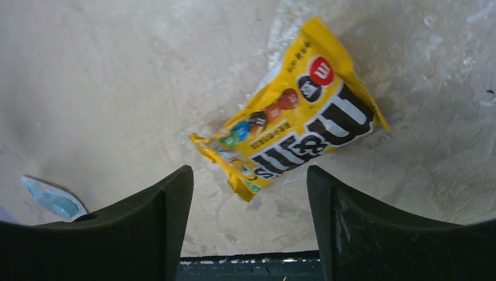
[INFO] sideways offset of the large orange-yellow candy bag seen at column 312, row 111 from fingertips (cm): right 3.0
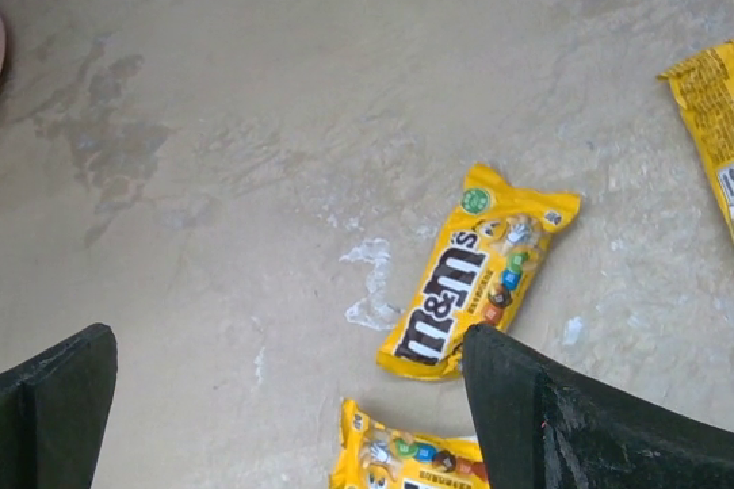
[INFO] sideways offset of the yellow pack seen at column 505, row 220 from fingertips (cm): right 11.7
